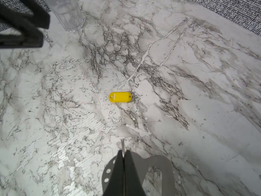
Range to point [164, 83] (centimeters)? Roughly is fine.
Close to 25 cm.
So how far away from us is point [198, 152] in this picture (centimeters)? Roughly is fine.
Point [198, 152] sits about 19 cm away.
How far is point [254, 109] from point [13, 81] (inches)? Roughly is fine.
21 in
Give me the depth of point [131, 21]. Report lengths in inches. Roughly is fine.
Roughly 13 in from the viewpoint.
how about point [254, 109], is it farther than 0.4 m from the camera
No
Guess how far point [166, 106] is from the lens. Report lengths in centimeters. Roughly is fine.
22 cm, roughly.
